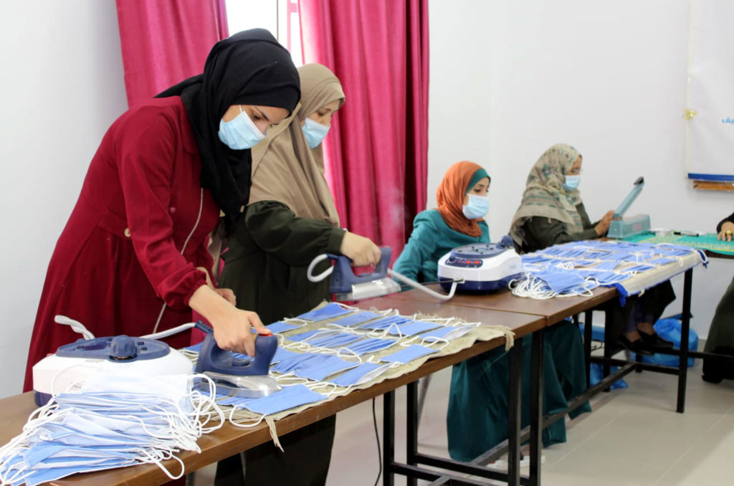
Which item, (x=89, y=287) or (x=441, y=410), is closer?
(x=89, y=287)

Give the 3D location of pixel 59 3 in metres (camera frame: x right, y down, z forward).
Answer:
(-1.07, -0.83, 2.48)

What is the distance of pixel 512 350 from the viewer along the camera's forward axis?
2.06 metres

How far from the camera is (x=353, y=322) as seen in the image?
6.15ft

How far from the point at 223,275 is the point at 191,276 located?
0.86 meters

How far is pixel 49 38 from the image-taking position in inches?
96.8

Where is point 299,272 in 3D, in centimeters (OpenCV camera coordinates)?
(-21, 9, 219)

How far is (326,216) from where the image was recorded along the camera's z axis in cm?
238

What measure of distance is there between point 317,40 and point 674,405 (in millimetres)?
2435

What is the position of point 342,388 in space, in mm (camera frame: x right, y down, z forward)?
(-47, 279, 1367)

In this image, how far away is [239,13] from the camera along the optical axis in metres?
3.26

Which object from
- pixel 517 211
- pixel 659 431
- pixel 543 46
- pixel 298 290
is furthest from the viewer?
pixel 543 46

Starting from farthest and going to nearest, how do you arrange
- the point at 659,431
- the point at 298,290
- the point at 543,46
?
1. the point at 543,46
2. the point at 659,431
3. the point at 298,290

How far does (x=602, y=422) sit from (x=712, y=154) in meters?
1.95

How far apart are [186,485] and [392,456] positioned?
653mm

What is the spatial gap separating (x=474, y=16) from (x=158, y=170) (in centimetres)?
385

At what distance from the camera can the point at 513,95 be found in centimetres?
501

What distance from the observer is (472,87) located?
4.90 meters

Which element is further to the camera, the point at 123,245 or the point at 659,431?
the point at 659,431

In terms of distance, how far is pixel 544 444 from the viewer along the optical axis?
9.48 ft

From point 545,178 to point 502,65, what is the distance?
1491 millimetres

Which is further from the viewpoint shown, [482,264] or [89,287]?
[482,264]

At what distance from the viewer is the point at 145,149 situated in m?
1.49
